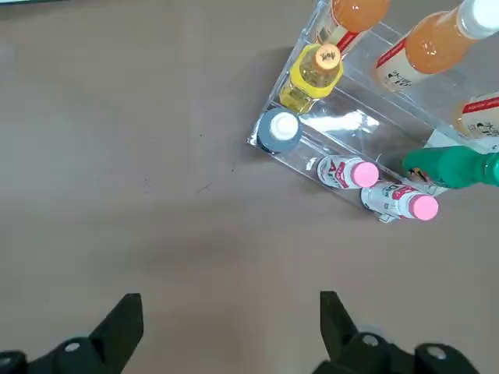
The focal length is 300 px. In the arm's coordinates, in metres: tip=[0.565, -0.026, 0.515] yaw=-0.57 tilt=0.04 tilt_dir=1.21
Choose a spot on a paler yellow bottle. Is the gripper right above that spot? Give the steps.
Paler yellow bottle: pixel (316, 72)
Spot straight below the gripper: (249, 195)
Error right in the image ≈ 0.084 m
Error up in the image ≈ 0.174 m
Image right, in the arm's axes = (cos(yaw), sin(yaw)) = (cos(-0.57), sin(-0.57)) = (0.842, -0.540)
Image up, in the arm's axes = (-sin(yaw), cos(yaw)) = (0.540, 0.842)
Move = error right * image right + error up * image up = 0.084 * (0.842, -0.540) + 0.174 * (0.540, 0.842) = (0.165, 0.101) m
Goal = tip + move = (0.565, -0.026) + (0.165, 0.101) = (0.730, 0.075) m
Length of the move = sqrt(0.165^2 + 0.101^2) = 0.193 m
Lined up (within 0.02 m)? 0.193 >= 0.02, so no
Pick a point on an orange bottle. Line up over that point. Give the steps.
Orange bottle: pixel (439, 42)
Spot straight below the gripper: (249, 195)
Error right in the image ≈ 0.202 m
Error up in the image ≈ 0.190 m
Image right, in the arm's axes = (cos(yaw), sin(yaw)) = (cos(-0.57), sin(-0.57)) = (0.842, -0.540)
Image up, in the arm's axes = (-sin(yaw), cos(yaw)) = (0.540, 0.842)
Move = error right * image right + error up * image up = 0.202 * (0.842, -0.540) + 0.190 * (0.540, 0.842) = (0.273, 0.051) m
Goal = tip + move = (0.565, -0.026) + (0.273, 0.051) = (0.838, 0.025) m
Length of the move = sqrt(0.273^2 + 0.051^2) = 0.278 m
Lined up before moving (within 0.02 m)? 0.278 >= 0.02, so no
